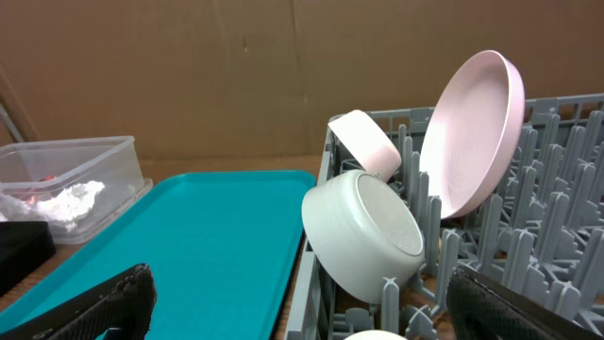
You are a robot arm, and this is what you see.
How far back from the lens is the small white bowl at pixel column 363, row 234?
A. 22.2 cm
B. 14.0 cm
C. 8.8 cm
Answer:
A.
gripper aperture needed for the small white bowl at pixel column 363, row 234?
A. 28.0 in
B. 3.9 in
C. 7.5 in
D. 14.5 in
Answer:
B.
